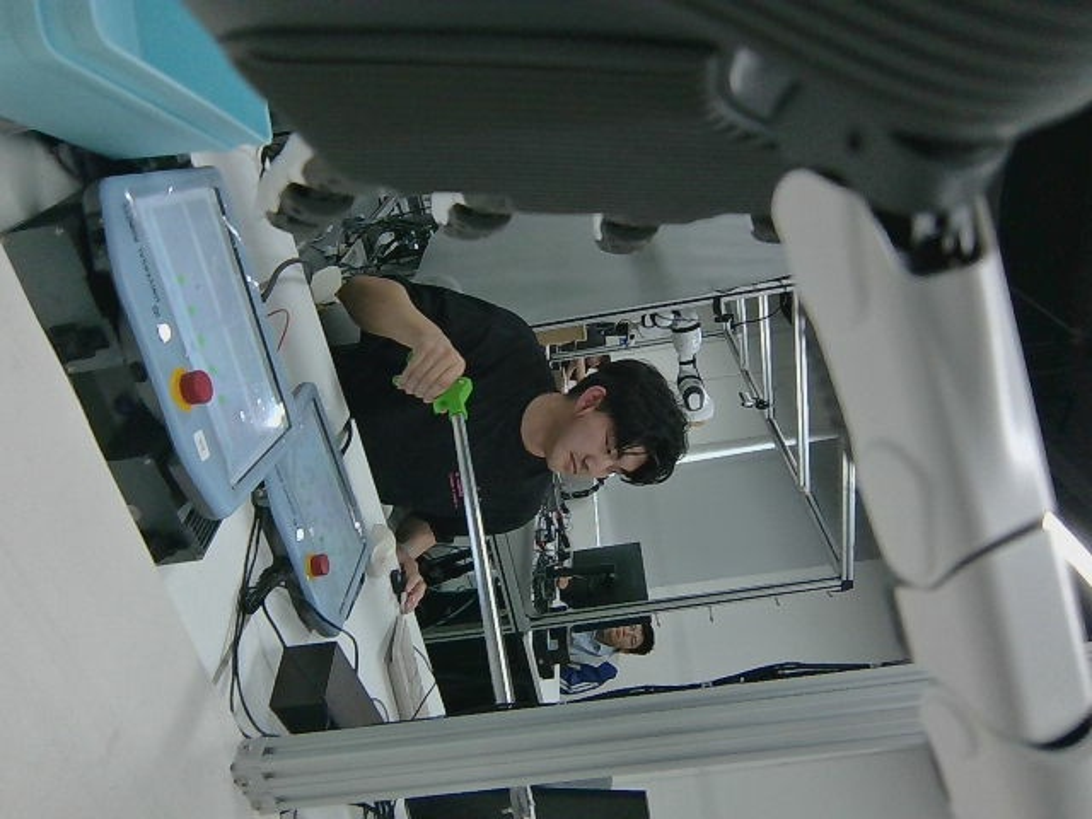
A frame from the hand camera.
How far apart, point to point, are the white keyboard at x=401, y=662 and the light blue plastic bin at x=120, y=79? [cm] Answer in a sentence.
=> The straight-line distance between the white keyboard at x=401, y=662 and the light blue plastic bin at x=120, y=79 is 111.3 centimeters.
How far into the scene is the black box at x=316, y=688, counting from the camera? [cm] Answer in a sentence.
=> The range from the camera to the black box at x=316, y=688 is 91.4 centimeters.
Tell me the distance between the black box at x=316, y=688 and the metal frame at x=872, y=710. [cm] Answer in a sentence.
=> As the crow flies, the black box at x=316, y=688 to the metal frame at x=872, y=710 is 60.6 centimeters.
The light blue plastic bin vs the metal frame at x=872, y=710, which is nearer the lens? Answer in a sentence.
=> Of the light blue plastic bin and the metal frame at x=872, y=710, the lower depth value goes to the light blue plastic bin.
